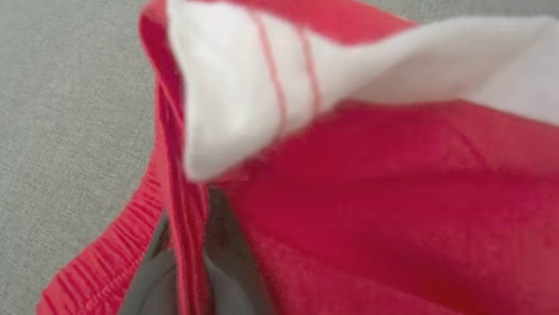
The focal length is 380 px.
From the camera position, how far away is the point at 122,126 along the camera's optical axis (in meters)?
0.209

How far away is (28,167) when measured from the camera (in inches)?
8.48

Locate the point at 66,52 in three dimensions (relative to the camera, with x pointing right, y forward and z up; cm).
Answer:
(-16.0, 26.9, 8.0)

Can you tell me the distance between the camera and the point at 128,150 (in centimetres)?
19.8

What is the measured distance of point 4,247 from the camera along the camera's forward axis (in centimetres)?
19.0

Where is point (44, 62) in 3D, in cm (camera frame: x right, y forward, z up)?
(-18.0, 27.1, 7.5)

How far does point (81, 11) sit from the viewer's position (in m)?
0.298

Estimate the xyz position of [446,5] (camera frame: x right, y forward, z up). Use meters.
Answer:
(0.078, 0.200, 0.071)

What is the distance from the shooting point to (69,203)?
19.1cm

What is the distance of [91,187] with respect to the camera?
0.631 feet

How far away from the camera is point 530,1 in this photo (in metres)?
0.190

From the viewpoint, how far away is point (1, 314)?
0.169 meters
